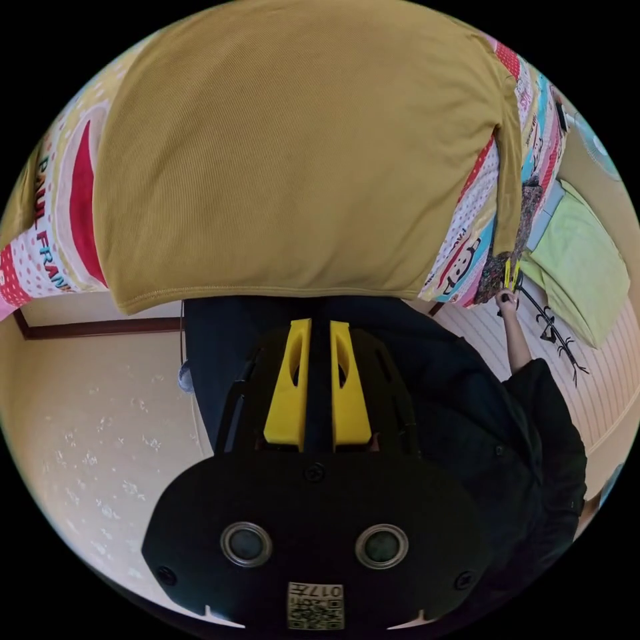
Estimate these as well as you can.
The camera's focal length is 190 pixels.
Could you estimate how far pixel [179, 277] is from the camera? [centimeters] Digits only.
14.6
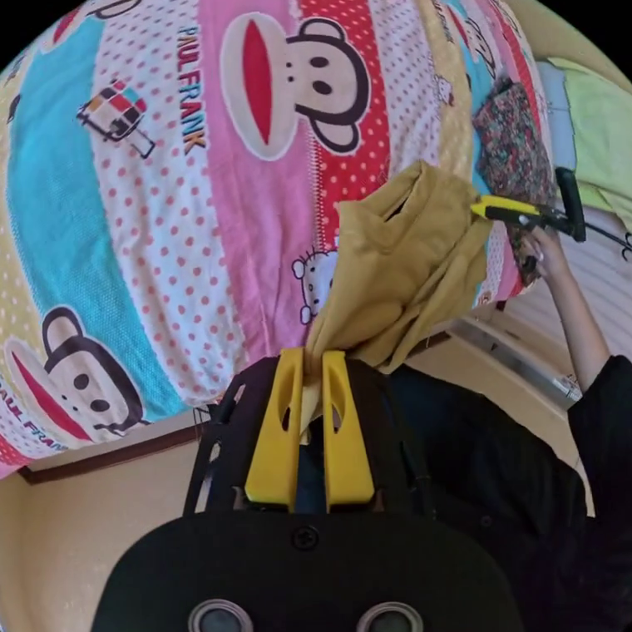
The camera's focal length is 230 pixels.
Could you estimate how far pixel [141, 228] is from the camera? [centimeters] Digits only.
16.5
